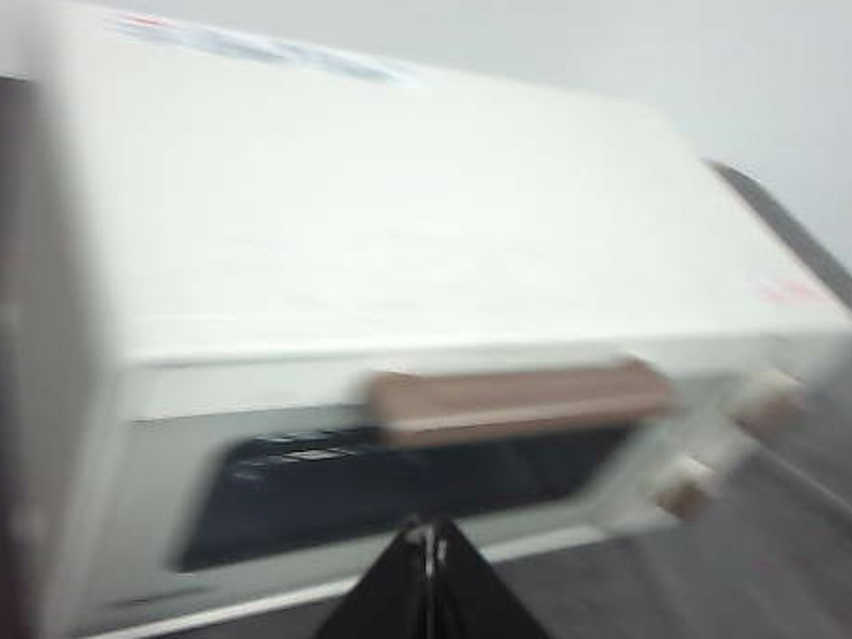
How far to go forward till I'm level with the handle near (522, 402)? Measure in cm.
The handle near (522, 402) is 16.9 cm ahead.
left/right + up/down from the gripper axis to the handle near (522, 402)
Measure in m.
Go 0.031 m right and 0.054 m down.
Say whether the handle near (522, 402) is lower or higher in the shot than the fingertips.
The handle near (522, 402) is higher in the shot.
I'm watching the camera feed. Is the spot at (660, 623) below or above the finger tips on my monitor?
The spot at (660, 623) appears below the finger tips in the image.
